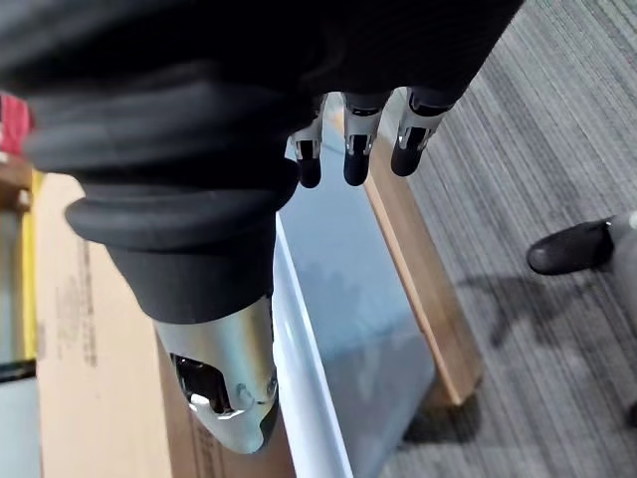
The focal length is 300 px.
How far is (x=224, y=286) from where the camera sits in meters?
0.061

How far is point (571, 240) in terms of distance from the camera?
1.534 ft

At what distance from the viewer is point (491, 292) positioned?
55.1 cm

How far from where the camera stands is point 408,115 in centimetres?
12.8

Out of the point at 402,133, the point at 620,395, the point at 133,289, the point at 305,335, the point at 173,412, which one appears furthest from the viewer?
the point at 620,395

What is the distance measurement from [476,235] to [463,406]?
1.067 ft

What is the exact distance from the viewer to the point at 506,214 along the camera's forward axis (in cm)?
54.7

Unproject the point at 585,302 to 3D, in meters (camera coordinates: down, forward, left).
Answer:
(0.086, 0.477, -0.438)

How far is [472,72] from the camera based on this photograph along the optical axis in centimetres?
8.2

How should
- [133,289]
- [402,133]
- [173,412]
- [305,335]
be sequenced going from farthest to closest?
[305,335]
[173,412]
[402,133]
[133,289]

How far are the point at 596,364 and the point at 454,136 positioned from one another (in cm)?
46.0

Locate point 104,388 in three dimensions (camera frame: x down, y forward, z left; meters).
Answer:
(0.103, 0.220, 0.153)

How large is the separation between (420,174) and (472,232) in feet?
0.524

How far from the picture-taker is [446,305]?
0.582 m

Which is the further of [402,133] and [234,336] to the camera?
[402,133]

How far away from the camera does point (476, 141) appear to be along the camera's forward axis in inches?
23.04

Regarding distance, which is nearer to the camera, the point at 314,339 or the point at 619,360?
the point at 314,339

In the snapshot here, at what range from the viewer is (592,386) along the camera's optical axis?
46.5 centimetres

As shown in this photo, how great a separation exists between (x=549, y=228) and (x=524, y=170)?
111mm

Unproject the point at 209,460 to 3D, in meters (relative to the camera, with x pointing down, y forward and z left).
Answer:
(0.130, 0.184, 0.063)

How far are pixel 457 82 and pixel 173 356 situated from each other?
0.341 feet

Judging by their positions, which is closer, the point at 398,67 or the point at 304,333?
the point at 398,67

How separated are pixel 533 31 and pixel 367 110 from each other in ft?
2.178
